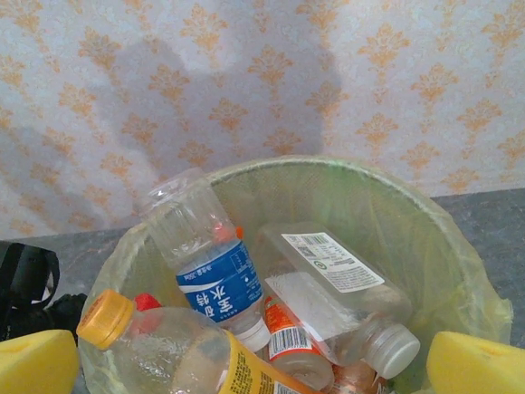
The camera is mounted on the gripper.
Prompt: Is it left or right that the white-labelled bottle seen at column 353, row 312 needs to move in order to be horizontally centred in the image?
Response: left

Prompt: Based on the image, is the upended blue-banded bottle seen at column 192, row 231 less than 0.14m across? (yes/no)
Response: yes

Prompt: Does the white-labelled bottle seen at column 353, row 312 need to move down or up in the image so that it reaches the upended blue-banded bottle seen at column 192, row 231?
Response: up

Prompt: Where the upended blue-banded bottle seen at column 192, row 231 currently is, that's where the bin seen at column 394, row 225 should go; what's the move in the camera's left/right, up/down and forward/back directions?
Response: left: 0.172m, down: 0.003m, back: 0.038m

